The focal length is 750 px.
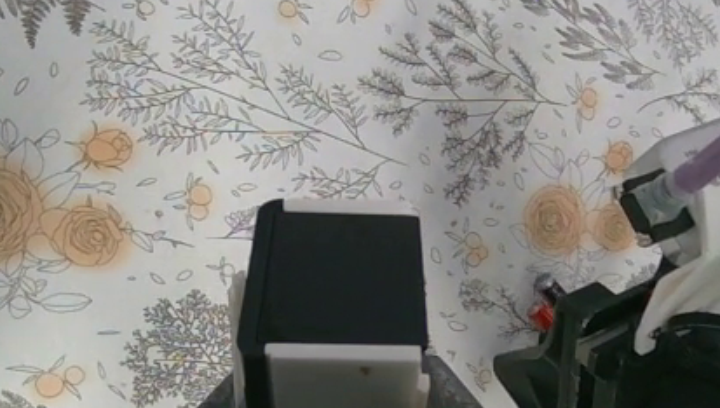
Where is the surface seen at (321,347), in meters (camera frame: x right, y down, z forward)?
(-0.005, 0.018, 0.092)

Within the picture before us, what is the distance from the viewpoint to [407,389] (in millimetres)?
94

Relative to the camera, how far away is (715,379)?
0.881 feet

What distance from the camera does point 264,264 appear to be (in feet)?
0.331

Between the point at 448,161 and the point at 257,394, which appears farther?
the point at 448,161

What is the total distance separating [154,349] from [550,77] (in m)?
0.251

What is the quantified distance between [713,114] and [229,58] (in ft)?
0.954

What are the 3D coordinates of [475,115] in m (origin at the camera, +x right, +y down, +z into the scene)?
(0.060, -0.045, 0.397)

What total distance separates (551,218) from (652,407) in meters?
0.153

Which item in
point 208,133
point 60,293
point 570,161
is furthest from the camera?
point 570,161

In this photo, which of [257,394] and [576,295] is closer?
[257,394]

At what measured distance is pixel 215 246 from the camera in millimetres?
347

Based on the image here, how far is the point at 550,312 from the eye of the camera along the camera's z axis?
402 millimetres

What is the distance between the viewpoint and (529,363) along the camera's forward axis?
1.130 feet

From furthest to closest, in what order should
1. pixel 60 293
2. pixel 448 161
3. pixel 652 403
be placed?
pixel 448 161, pixel 60 293, pixel 652 403

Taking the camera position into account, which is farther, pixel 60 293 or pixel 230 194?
pixel 230 194

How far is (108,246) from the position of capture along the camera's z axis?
1.087 ft

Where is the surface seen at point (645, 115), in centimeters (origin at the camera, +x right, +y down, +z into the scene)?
(16.4, -5.0, 43.6)

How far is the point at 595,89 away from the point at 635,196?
185mm

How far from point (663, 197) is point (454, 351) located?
0.171m

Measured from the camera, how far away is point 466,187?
0.394m

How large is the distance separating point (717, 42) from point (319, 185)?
0.265 metres

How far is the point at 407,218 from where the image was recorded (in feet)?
0.352
